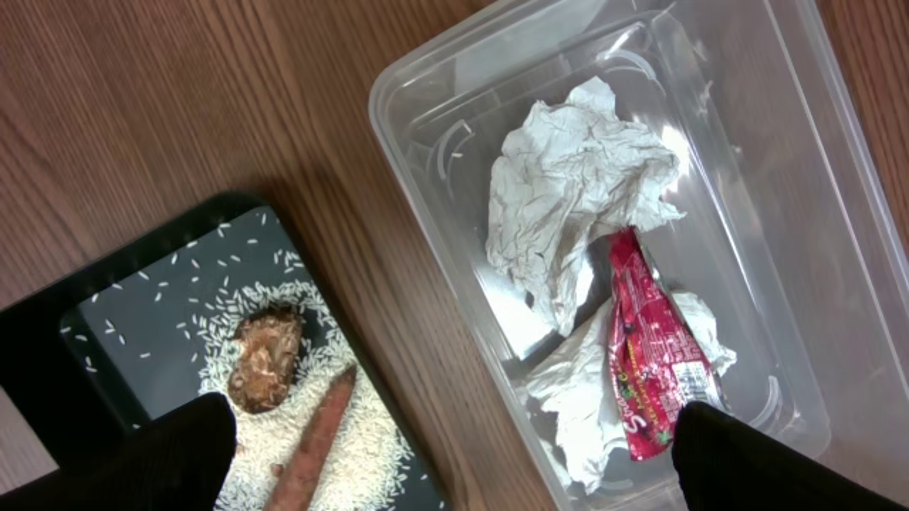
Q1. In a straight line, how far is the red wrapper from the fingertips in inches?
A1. roughly 8.6 in

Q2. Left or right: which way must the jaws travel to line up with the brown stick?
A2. left

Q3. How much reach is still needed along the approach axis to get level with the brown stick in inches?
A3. roughly 4.9 in

